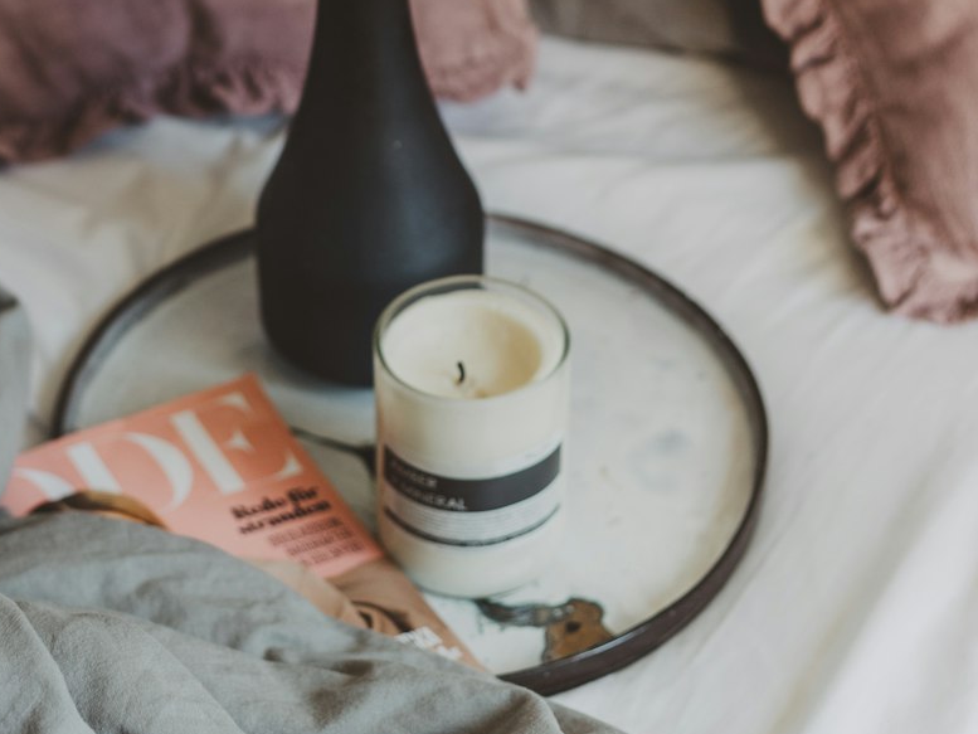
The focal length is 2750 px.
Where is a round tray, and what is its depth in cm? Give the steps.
Location: (622, 436)
Opposite edges: (107, 317), (758, 510)
Apparent span = sqrt((758 - 107)^2 + (510 - 317)^2) = 679 px
Real span: about 28.5 cm
Depth = focal length * real span / apparent span = 2750 * 28.5 / 679 = 115.4 cm
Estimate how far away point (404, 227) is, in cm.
111.8
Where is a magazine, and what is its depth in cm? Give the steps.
Location: (236, 502)
Opposite edges: (54, 438), (476, 661)
Apparent span = sqrt((476 - 54)^2 + (661 - 438)^2) = 477 px
Real span: about 19.4 cm
Depth = focal length * real span / apparent span = 2750 * 19.4 / 477 = 111.8 cm
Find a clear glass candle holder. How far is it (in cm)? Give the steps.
Location: (468, 434)
Opposite edges: (468, 593), (472, 276)
Apparent span = sqrt((472 - 468)^2 + (593 - 276)^2) = 317 px
Real span: about 12.2 cm
Depth = focal length * real span / apparent span = 2750 * 12.2 / 317 = 105.8 cm
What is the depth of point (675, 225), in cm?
126.8
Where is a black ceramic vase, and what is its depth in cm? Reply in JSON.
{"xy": [359, 175], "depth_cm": 111.3}
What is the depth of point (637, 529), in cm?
109.8
